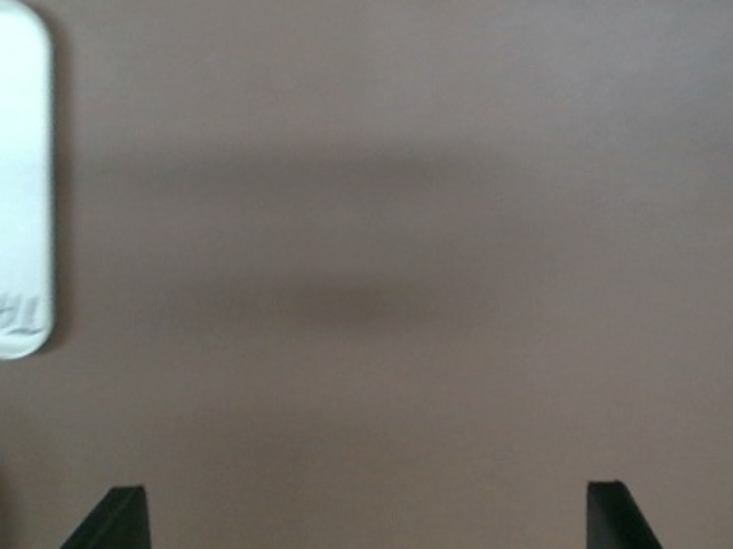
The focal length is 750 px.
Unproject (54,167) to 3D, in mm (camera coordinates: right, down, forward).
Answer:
(-229, -79, 560)

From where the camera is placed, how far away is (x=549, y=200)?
0.498 m

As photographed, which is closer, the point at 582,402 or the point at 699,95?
the point at 699,95

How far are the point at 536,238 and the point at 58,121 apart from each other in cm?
35.5

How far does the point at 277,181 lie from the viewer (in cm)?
53.1

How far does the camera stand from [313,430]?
0.571 metres

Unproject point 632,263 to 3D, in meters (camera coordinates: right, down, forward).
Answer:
(0.182, -0.007, 0.498)

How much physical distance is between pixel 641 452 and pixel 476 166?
0.777ft

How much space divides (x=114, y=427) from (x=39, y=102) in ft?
0.829

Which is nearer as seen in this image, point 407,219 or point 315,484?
point 407,219

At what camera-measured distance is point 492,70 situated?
1.592ft

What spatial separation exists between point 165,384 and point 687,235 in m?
0.397

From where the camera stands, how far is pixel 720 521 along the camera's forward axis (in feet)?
1.734

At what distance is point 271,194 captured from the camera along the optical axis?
0.534 meters

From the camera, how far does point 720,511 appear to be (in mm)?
527

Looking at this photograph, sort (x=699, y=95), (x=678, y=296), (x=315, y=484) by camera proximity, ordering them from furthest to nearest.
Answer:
(x=315, y=484) > (x=678, y=296) > (x=699, y=95)

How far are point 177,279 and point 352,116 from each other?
0.179 m

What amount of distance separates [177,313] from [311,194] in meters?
0.139

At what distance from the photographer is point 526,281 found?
0.514 m

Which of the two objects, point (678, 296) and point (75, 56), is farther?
point (75, 56)

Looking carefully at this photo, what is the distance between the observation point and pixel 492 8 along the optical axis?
0.476 m

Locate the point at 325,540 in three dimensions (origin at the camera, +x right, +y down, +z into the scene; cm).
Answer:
(-3.1, 20.4, 59.1)

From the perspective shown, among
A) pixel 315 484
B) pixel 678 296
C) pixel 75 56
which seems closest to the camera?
pixel 678 296
